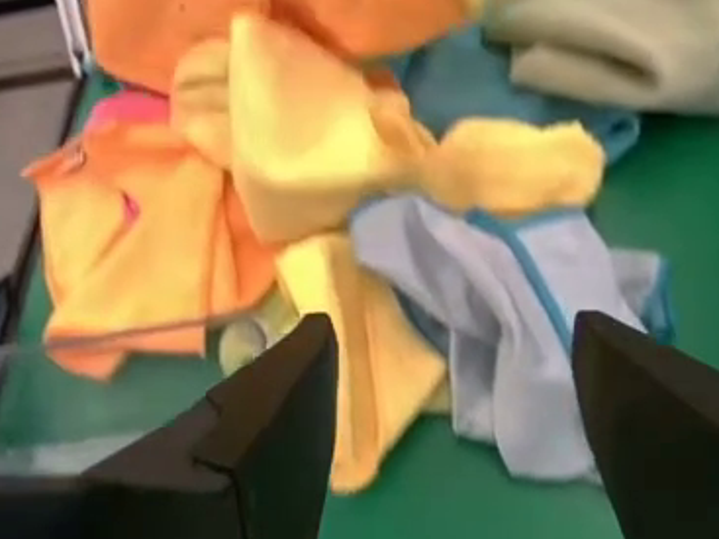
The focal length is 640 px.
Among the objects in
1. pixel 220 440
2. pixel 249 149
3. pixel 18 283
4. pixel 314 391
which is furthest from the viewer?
pixel 18 283

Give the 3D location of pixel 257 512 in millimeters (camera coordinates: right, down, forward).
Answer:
(-11, 26, 69)

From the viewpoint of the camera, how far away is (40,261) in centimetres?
48.6

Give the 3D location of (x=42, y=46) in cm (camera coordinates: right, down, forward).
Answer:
(-97.0, -68.5, 197.5)

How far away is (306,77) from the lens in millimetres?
380

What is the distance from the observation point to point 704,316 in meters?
0.354

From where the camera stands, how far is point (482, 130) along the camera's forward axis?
1.245ft

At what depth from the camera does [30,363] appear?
0.443m

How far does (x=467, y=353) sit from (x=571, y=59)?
0.207 m

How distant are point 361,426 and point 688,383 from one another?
26.0cm

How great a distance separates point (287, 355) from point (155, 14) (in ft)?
1.243

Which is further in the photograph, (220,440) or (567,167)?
(567,167)

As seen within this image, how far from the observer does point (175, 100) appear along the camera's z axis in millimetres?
436

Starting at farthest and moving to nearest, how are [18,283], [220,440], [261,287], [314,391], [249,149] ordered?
[18,283] > [261,287] > [249,149] > [314,391] > [220,440]

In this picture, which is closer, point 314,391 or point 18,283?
point 314,391

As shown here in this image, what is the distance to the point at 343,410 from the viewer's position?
0.317 metres

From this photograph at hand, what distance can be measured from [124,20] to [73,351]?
0.703ft

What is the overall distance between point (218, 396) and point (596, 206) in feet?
1.214

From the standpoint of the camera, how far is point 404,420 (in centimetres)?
33.9

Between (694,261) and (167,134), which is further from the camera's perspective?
(167,134)

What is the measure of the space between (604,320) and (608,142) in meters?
0.334

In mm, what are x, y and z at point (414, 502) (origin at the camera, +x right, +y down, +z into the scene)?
(30, 124, 344)

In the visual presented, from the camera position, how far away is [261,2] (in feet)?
1.219
